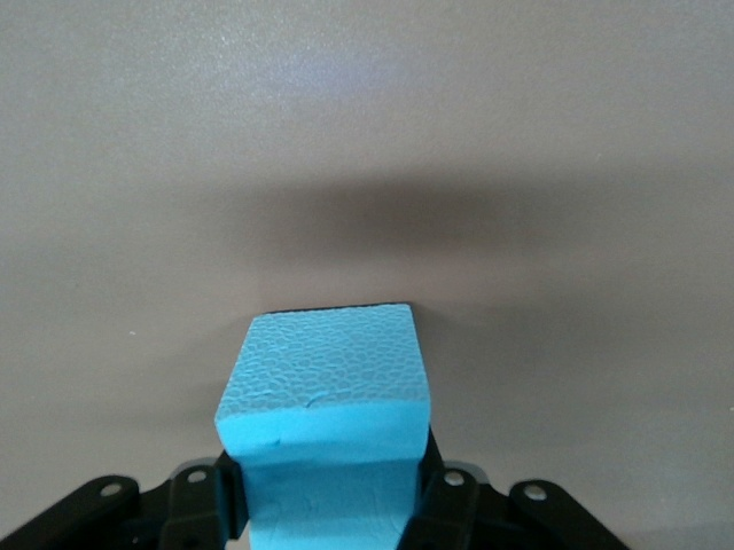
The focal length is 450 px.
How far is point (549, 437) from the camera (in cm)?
19.7
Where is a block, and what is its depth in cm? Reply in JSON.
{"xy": [325, 411], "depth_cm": 11.5}
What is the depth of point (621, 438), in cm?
19.8
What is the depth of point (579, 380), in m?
0.19
